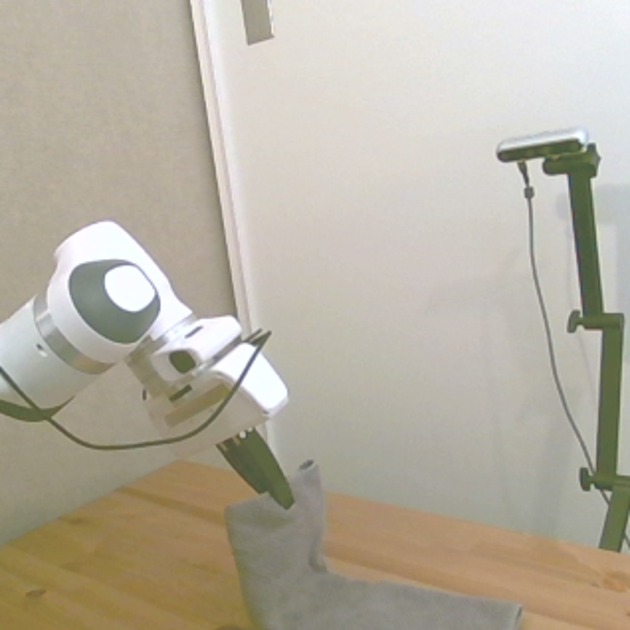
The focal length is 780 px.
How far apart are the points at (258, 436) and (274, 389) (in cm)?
8.8
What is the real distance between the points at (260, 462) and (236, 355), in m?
0.132
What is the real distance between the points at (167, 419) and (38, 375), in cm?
18.8
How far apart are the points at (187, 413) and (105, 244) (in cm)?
19.6
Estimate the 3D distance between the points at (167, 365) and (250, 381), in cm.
8.8
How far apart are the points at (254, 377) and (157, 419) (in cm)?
17.8
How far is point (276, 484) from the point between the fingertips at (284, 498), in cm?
2.4
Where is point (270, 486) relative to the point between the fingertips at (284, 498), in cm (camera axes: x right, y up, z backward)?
-1.4, 1.5, 1.8
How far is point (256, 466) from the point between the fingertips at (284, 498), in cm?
5.2
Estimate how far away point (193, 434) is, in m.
0.844
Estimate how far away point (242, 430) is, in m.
0.804
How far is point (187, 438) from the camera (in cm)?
85.6
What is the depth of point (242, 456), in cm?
82.3
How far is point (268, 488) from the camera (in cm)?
82.7
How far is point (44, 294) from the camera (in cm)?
69.3
